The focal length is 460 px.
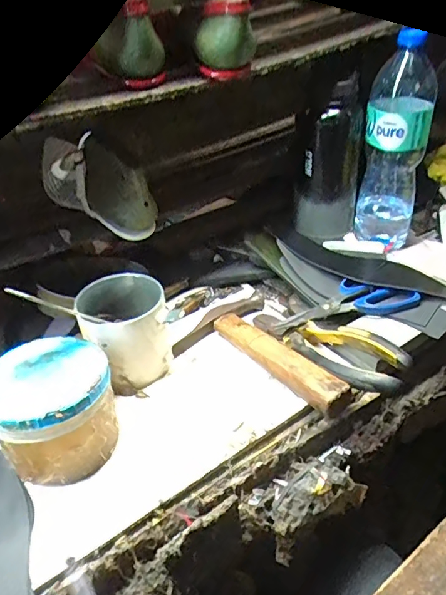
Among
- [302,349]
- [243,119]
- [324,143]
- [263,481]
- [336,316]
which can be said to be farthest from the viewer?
[243,119]

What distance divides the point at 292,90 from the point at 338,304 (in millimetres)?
328

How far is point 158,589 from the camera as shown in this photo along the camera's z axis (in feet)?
1.234

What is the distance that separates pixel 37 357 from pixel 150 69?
0.941ft

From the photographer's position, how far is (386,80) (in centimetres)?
57.0

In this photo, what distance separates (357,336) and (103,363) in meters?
0.254

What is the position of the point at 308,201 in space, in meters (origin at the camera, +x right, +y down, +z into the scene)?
(0.120, -0.135, 0.650)

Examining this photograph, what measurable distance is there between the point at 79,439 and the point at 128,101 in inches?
11.94

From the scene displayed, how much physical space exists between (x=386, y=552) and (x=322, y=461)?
0.179 meters

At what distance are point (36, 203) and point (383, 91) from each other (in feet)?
1.597

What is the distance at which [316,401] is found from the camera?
0.434 metres

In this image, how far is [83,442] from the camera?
381mm

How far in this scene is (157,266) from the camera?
75.3 cm

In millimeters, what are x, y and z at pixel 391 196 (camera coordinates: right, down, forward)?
(243, -145, 667)

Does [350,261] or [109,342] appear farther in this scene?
[350,261]

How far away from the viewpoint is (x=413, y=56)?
0.547m

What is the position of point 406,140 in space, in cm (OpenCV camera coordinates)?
(22.9, -19.6, 57.8)

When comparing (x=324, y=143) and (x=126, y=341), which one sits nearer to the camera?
(x=126, y=341)

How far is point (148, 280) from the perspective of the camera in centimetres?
48.6

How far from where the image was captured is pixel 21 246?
0.649 meters

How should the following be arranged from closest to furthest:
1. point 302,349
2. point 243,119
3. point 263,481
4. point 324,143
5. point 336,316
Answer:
1. point 263,481
2. point 302,349
3. point 336,316
4. point 324,143
5. point 243,119

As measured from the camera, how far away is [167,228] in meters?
0.829

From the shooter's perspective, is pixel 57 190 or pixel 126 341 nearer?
pixel 126 341
